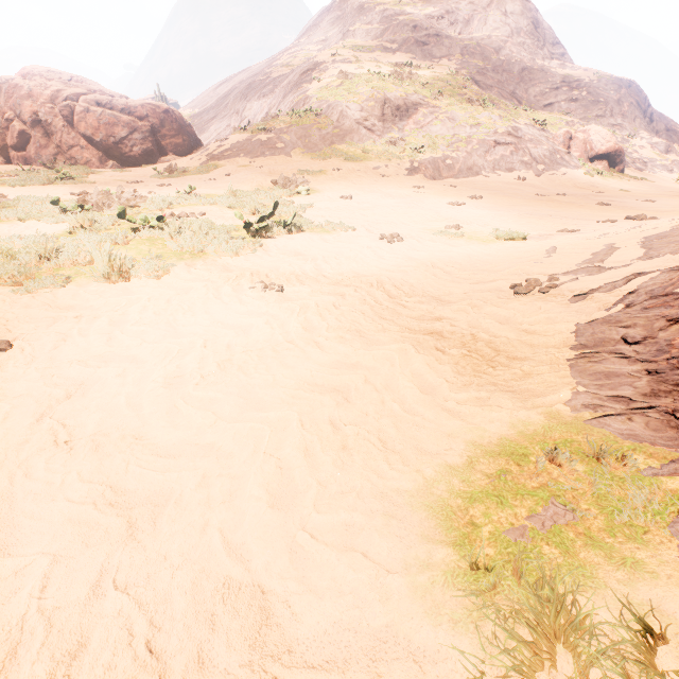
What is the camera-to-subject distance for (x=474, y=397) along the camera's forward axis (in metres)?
2.54

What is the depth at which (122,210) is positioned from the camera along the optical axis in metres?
6.52

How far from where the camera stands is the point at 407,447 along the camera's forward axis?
2.12 meters

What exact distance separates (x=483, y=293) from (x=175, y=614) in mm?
4173

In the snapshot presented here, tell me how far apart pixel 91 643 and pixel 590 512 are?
2089mm

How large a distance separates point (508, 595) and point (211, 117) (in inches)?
2241

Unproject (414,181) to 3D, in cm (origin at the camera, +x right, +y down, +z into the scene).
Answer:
(355, -747, 1609)

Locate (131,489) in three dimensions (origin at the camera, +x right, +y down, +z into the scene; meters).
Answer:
(-1.15, 0.83, 1.87)

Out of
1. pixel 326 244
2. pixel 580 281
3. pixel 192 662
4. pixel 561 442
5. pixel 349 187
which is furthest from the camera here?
pixel 349 187

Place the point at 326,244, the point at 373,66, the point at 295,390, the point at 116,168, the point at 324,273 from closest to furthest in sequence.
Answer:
the point at 295,390 → the point at 324,273 → the point at 326,244 → the point at 116,168 → the point at 373,66

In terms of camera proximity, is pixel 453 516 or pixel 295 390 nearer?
pixel 453 516

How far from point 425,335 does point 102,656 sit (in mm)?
3056

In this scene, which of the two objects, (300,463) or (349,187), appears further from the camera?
(349,187)

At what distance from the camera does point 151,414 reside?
235 centimetres

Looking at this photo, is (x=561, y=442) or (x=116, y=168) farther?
(x=116, y=168)

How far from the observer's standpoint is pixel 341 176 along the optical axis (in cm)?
1527

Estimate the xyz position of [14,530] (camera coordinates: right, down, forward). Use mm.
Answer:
(-1584, 933, 1653)

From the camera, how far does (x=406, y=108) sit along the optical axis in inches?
867

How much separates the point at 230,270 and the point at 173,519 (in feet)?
13.1

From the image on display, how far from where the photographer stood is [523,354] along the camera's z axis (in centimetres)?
292

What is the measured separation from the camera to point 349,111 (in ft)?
68.2

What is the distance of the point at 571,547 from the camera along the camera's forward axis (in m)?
1.38

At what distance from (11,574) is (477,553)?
6.56ft
